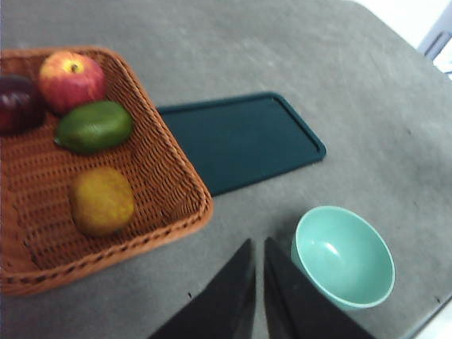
How wide should I open the fingers to get around the green fruit at (x=95, y=126)?
approx. 52 millimeters
Taking depth into account, what's the distance between the green fruit at (x=95, y=126) and the red apple at (x=71, y=80)?
approx. 59 millimeters
Range to the orange-brown fruit at (x=102, y=202)?
approx. 338 millimeters
Work out how far the red apple at (x=71, y=80) is from the camera's viewpoint.
approx. 399 millimeters
